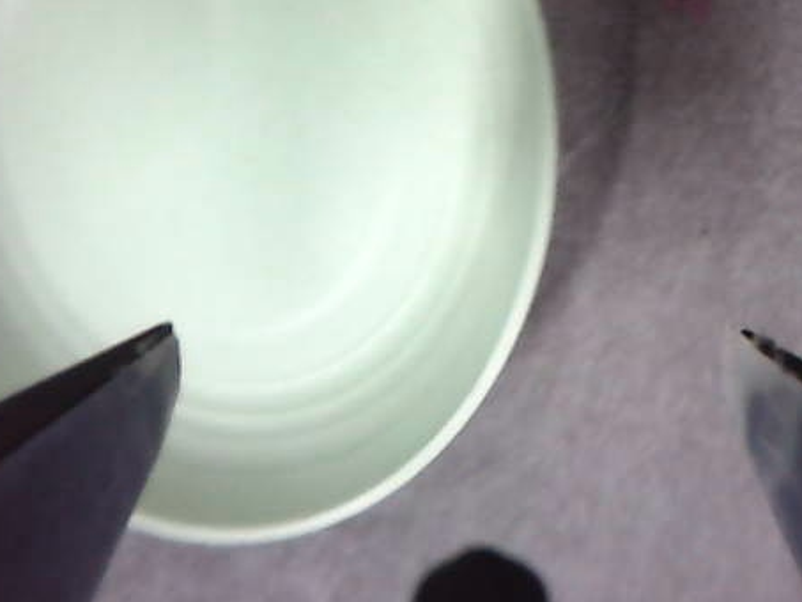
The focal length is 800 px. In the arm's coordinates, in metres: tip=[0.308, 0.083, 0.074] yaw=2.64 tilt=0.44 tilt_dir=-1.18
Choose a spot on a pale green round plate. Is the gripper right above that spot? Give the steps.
Pale green round plate: at (222, 80)
Going straight down, the gripper lands at: (559, 276)
Gap right in the image ~ -0.094 m
Gap up in the image ~ 0.047 m
Image right, in the arm's axes = (cos(yaw), sin(yaw)) = (cos(2.64), sin(2.64)) = (-0.877, 0.481)
Image up, in the arm's axes = (-sin(yaw), cos(yaw)) = (-0.481, -0.877)
Move = gap right * image right + gap up * image up = -0.094 * (-0.877, 0.481) + 0.047 * (-0.481, -0.877) = (0.060, -0.086) m
Target = tip + move = (0.308, 0.083) + (0.060, -0.086) = (0.368, -0.003) m
Distance to move = sqrt(0.060**2 + (-0.086)**2) = 0.105 m
Lined up (within 0.02 m)? 0.105 >= 0.02, so no
